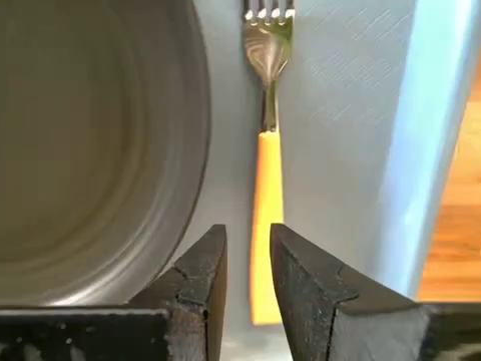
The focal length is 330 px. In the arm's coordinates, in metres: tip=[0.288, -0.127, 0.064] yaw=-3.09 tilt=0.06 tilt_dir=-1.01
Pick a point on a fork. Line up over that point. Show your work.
Fork: at (269, 16)
Where the gripper would land: (243, 175)
Gap right in the picture ≈ 0.010 m
Gap up in the picture ≈ 0.079 m
Picture right, in the arm's axes = (cos(yaw), sin(yaw)) = (cos(-3.09), sin(-3.09)) = (-0.999, -0.052)
Picture up, in the arm's axes = (-sin(yaw), cos(yaw)) = (0.052, -0.999)
Move = gap right × picture right + gap up × picture up = 0.010 × (-0.999, -0.052) + 0.079 × (0.052, -0.999) = (-0.006, -0.079) m
Goal = tip + move = (0.288, -0.127) + (-0.006, -0.079) = (0.282, -0.206) m
Distance to move = √((-0.006)² + (-0.079)²) = 0.079 m
Lined up before moving (within 0.02 m)? 0.079 ≥ 0.02, so no
